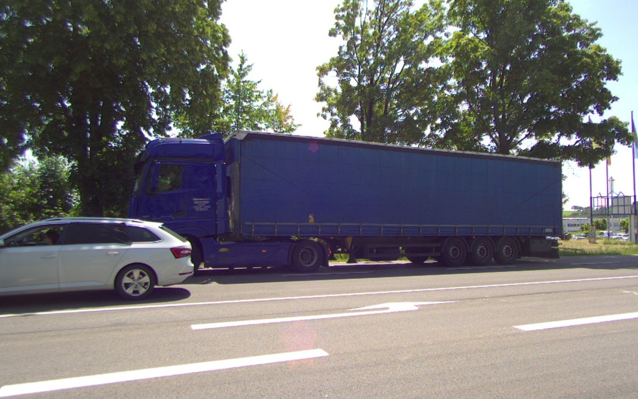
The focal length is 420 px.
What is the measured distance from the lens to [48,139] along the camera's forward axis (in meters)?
14.4

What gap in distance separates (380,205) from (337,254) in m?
2.17

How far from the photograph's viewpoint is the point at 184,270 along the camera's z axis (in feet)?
26.6

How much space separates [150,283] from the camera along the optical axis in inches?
306

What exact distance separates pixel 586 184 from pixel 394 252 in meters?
33.8

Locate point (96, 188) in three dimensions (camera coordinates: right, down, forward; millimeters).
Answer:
(-8455, -382, 15946)

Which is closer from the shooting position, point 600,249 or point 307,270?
point 307,270

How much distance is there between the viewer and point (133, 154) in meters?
17.4

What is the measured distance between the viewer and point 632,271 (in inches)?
495

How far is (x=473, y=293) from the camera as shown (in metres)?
8.43

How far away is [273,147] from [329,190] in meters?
2.19

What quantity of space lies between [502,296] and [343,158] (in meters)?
6.71

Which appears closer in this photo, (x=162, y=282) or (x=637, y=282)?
(x=162, y=282)

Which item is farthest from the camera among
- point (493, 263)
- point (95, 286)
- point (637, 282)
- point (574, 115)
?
point (574, 115)

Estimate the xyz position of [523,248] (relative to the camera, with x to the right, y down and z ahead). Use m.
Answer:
(8.10, 1.87, 16.80)

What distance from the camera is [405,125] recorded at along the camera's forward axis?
78.3 feet

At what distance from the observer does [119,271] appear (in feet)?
24.7

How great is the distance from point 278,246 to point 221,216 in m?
1.87

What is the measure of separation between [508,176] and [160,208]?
504 inches

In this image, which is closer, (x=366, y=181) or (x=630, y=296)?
(x=630, y=296)

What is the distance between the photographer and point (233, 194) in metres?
12.0

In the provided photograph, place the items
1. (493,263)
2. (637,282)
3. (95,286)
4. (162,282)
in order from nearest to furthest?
1. (95,286)
2. (162,282)
3. (637,282)
4. (493,263)

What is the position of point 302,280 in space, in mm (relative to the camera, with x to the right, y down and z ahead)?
(-383, 1874, 10032)
